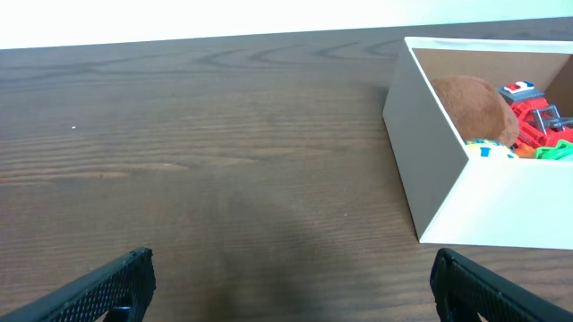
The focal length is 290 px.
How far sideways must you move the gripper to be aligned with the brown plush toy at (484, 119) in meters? right by 0.17
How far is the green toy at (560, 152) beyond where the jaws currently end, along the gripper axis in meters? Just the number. 0.13
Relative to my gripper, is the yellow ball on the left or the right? right
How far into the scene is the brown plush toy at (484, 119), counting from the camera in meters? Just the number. 0.25
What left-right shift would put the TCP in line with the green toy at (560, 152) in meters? right by 0.21
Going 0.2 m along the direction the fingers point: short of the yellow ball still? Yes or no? No.
